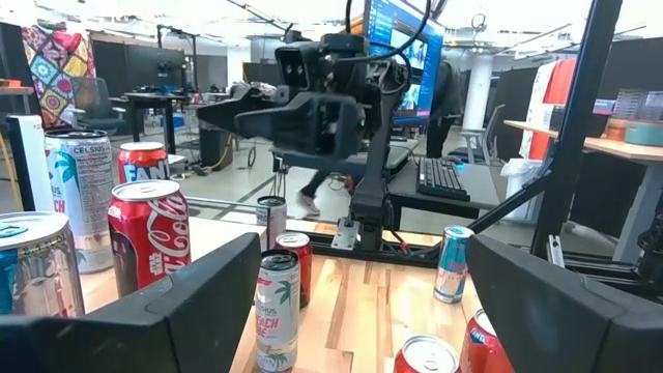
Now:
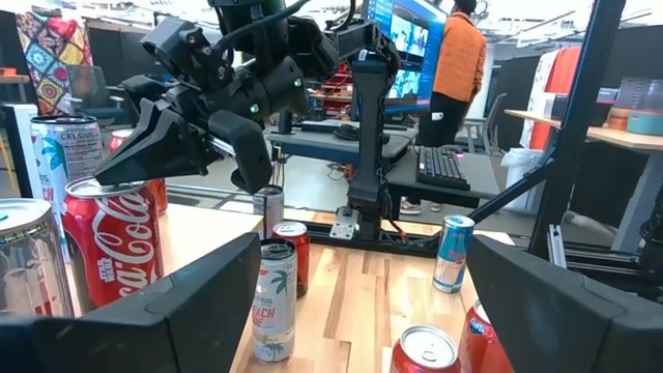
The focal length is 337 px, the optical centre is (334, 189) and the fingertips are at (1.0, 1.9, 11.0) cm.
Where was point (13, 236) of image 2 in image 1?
[37, 247]
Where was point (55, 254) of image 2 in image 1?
[71, 264]
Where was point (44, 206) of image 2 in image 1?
[61, 218]
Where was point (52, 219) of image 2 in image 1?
[69, 230]
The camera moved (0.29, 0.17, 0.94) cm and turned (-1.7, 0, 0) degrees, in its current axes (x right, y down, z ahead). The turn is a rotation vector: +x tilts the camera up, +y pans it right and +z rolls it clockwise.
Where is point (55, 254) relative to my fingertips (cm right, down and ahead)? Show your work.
Match in image 1: (71, 264)
Lens distortion: small
With the camera's turn undone = (71, 264) rotated by (1.7, 0, 0) degrees = (73, 254)
Parallax in x = 73 - 55 = 18 px
Pixels from centre = 73 - 334 = -261 px
Depth = (focal length * move right - pixels from centre * move ahead) / parallax = (337 * 0.29 - (-261) * 0.94) / 18 = (97.73 - (-245.34)) / 18 = 343.07 / 18 = 19.1 cm
Right of the camera ~ -16.1 cm
Down from the camera ~ 3.7 cm
From the fingertips = (right, down, depth) - fingertips = (-16.1, 3.7, 19.1) - (1.0, 1.9, 11.0) = (-17.1, 1.8, 8.1) cm
Between the fingers? no
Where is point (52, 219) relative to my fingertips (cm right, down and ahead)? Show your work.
Match in image 1: (69, 230)
Lens distortion: small
With the camera's turn undone = (69, 230) rotated by (1.7, 0, 0) degrees = (70, 220)
Parallax in x = 70 - 52 = 18 px
Pixels from centre = 70 - 334 = -264 px
Depth = (focal length * move right - pixels from centre * move ahead) / parallax = (337 * 0.29 - (-264) * 0.94) / 18 = (97.73 - (-248.16)) / 18 = 345.89 / 18 = 19.2 cm
Right of the camera ~ -16.3 cm
Down from the camera ~ 1.7 cm
From the fingertips = (right, down, depth) - fingertips = (-16.3, 1.7, 19.2) - (1.0, 1.9, 11.0) = (-17.3, -0.2, 8.2) cm
Between the fingers? no
